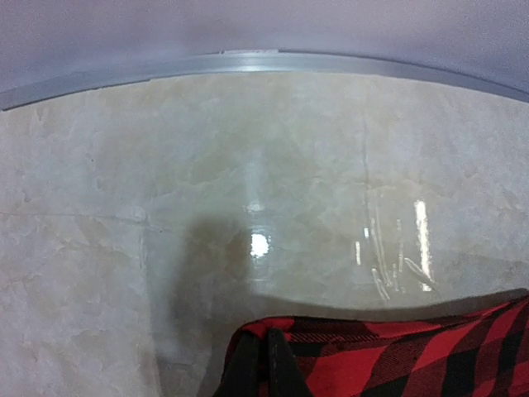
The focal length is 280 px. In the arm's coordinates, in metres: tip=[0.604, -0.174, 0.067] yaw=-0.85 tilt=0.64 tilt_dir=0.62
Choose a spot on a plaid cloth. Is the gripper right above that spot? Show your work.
Plaid cloth: at (473, 355)
Going straight down, the gripper lands at: (254, 304)
Offset right in the picture ≈ 0.160 m
Offset up in the picture ≈ -0.053 m
Picture right, in the arm's axes = (cos(yaw), sin(yaw)) = (cos(-0.85), sin(-0.85)) = (0.660, -0.751)
Picture up, in the arm's axes = (-sin(yaw), cos(yaw)) = (0.751, 0.660)
Move = offset right * picture right + offset up * picture up = 0.160 * (0.660, -0.751) + (-0.053) * (0.751, 0.660) = (0.066, -0.155) m
Goal = tip + move = (0.604, -0.174) + (0.066, -0.155) = (0.670, -0.329) m
Length of the move = sqrt(0.066^2 + (-0.155)^2) = 0.168 m
Lined up (within 0.02 m)? 0.168 >= 0.02, so no
